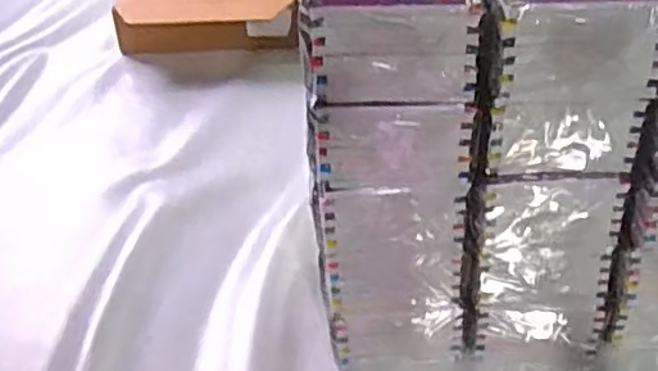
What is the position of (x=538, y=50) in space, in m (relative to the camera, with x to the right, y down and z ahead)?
(0.109, -0.070, 0.367)

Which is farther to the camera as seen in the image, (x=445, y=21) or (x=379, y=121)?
(x=379, y=121)

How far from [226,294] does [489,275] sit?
204 millimetres

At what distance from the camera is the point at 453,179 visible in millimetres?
422

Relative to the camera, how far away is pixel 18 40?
94.1cm

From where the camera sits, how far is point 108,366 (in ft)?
1.799

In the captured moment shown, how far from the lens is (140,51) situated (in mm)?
873

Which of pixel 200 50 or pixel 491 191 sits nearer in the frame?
pixel 491 191

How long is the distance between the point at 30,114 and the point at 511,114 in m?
0.586

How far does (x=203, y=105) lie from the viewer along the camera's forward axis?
812mm

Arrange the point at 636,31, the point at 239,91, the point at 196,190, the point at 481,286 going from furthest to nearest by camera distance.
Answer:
the point at 239,91
the point at 196,190
the point at 481,286
the point at 636,31

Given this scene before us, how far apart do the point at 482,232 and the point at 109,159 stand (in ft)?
1.425

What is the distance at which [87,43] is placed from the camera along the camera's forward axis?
0.906 m

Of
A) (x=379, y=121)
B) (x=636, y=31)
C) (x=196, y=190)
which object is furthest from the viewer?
(x=196, y=190)

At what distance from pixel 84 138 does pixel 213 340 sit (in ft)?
1.097

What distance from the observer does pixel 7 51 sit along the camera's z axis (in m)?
0.914

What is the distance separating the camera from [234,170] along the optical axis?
711 millimetres

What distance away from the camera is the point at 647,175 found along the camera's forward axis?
41.7 centimetres

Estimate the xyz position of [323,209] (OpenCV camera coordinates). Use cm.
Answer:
(-0.3, 1.4, 43.7)

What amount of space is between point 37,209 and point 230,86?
0.247 metres

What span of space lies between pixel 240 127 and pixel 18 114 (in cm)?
24.3

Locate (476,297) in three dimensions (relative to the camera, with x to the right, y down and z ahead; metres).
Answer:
(0.101, 0.076, 0.493)
